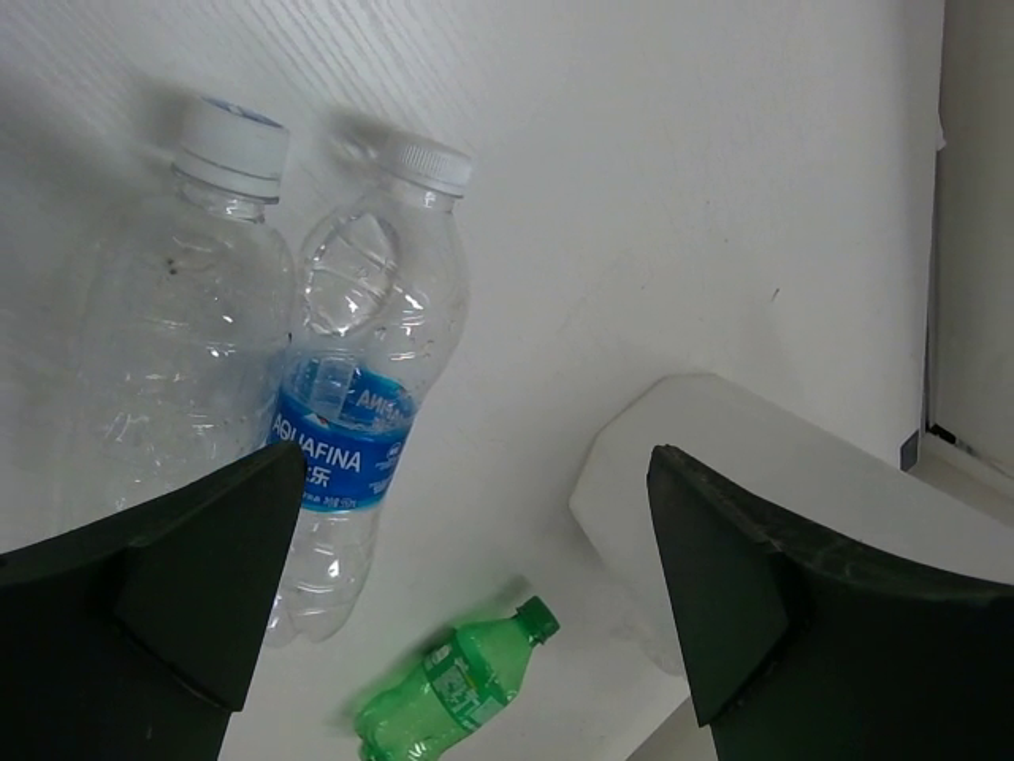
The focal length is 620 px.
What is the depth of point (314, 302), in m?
0.265
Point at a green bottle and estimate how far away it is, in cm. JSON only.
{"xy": [463, 682], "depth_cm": 42.0}
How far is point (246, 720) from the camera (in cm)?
39.0
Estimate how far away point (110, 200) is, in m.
0.209
